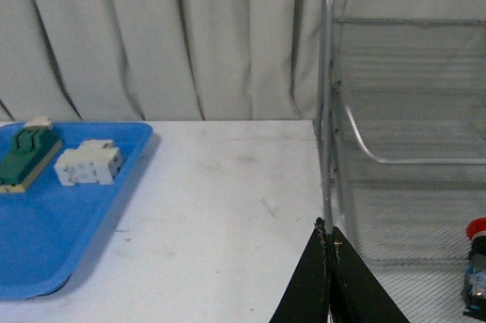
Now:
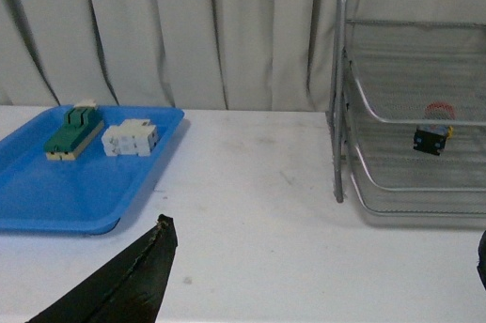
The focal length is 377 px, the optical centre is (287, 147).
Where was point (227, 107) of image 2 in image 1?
[202, 117]
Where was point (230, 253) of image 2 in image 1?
[202, 314]
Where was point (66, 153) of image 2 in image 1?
[13, 185]
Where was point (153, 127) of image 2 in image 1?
[116, 149]
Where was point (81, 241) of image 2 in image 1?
[23, 305]
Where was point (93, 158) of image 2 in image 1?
[46, 189]
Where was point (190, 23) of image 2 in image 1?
[154, 27]
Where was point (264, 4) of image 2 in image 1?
[239, 3]
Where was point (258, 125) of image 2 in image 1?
[238, 139]
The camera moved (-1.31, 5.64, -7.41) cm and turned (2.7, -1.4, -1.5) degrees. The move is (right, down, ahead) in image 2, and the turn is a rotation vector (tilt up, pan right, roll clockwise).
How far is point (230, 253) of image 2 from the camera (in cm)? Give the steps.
In image 1: (202, 314)
Lens distortion: small
Without the rotation = (202, 314) rotated by (-2.7, 1.4, 1.5) degrees = (205, 333)
Parallax in y = 333 - 253 = 80 px
Pixels from centre = 333 - 147 = 186 px
Depth = (focal length * move down - pixels from centre * move ahead) / parallax = (377 * 5.64 - 186 * (-7.41)) / 80 = (2126.28 - (-1378.26)) / 80 = 3504.54 / 80 = 43.8 cm
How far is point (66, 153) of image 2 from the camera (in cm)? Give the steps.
In image 1: (13, 185)
Lens distortion: small
Without the rotation = (13, 185) rotated by (-2.7, 1.4, 1.5) degrees = (24, 195)
Parallax in x = 24 - 66 = -42 px
Pixels from centre = 24 - 287 = -263 px
Depth = (focal length * move right - pixels from centre * move ahead) / parallax = (377 * (-1.31) - (-263) * (-7.41)) / (-42) = (-493.87 - 1948.83) / (-42) = -2442.7 / (-42) = 58.2 cm
